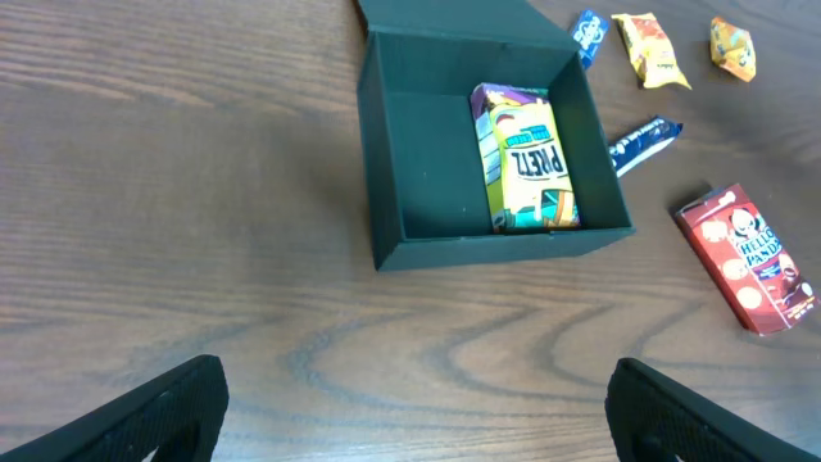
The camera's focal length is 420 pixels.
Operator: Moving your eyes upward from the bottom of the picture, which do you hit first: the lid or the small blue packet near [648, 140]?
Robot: The small blue packet.
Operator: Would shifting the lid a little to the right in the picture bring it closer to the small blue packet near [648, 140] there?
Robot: Yes.
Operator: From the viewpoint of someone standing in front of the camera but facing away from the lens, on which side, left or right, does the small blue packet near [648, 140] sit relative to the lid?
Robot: Right.
